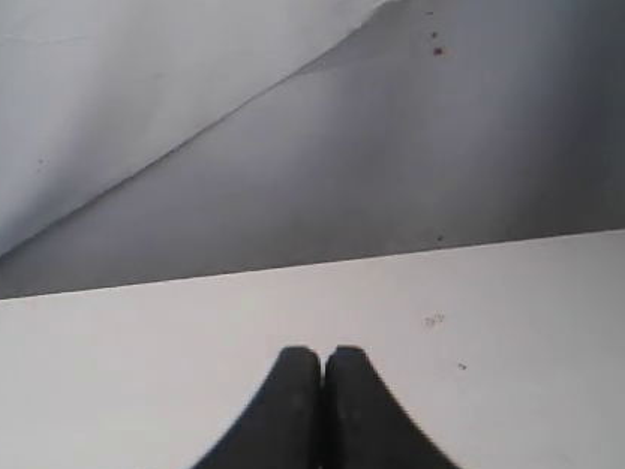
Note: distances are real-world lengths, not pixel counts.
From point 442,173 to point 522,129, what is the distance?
3.26 inches

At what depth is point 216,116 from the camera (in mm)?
674

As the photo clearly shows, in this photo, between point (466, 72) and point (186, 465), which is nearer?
point (186, 465)

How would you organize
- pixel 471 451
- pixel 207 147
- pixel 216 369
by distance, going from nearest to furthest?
pixel 471 451, pixel 216 369, pixel 207 147

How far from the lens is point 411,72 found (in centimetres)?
66.7

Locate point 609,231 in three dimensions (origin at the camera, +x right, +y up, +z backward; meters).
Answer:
(0.294, 0.003, -0.737)

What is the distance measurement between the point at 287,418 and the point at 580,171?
0.68 metres

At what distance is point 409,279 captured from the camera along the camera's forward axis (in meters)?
0.65

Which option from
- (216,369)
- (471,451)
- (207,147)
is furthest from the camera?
(207,147)

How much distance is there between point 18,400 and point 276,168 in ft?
0.99

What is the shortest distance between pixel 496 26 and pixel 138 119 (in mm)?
331

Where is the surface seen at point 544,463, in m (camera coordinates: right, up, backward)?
(0.131, -0.130, -0.421)

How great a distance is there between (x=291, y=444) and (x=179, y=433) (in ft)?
1.41

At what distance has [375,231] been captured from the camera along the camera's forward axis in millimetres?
733

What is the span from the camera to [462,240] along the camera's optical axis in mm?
739

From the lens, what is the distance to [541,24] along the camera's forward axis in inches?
25.70

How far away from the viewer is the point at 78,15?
2.084ft

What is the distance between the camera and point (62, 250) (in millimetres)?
733

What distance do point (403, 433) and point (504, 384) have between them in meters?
0.43

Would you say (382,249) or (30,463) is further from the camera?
(382,249)

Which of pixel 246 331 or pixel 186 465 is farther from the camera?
pixel 246 331

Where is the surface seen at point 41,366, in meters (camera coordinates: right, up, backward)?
(-0.218, -0.106, -0.597)

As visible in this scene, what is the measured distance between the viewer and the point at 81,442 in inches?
19.50
